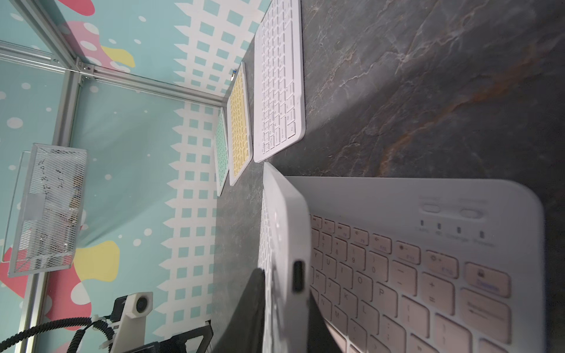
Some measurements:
- If you measured from the camera, how much farther would the point at (79, 59) be than the point at (440, 70) in m? Tell me briefly.
- Around 0.445 meters, I think.
- the depth at the point at (351, 130) in m? Tell me briefly.
- Estimated at 0.170 meters.
- How far does the point at (277, 31) lie from the point of view of this shot in m? Tell me briefly.
- About 0.311 meters from the camera.
- Is the point at (106, 332) farther from the camera than the point at (97, 243), or is it the other way around? Tell me briefly.
- That would be the point at (97, 243).
- What depth would a depth sensor at the camera report for the point at (140, 126) in m? Tell me briefly.
- It's about 0.652 meters away.
